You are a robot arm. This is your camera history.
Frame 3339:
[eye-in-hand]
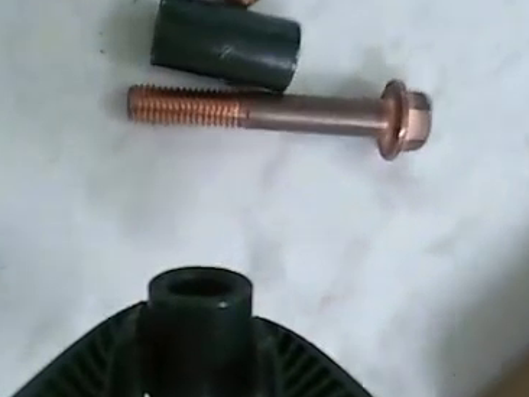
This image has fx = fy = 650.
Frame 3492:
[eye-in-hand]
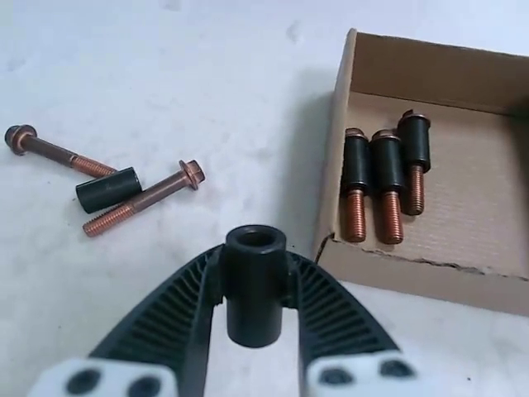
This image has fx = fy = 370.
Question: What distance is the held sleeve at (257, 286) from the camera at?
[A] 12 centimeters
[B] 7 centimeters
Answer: [A] 12 centimeters

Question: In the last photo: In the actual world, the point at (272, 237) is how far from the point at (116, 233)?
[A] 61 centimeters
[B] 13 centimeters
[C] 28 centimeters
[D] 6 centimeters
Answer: [B] 13 centimeters

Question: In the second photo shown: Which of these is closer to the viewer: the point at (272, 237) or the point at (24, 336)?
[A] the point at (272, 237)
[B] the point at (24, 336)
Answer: [A] the point at (272, 237)

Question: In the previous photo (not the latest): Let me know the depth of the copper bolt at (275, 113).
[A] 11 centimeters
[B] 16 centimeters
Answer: [B] 16 centimeters

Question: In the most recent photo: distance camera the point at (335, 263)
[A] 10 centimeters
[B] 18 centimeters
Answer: [B] 18 centimeters

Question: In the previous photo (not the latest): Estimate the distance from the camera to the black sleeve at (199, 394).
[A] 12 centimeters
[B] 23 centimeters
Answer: [A] 12 centimeters

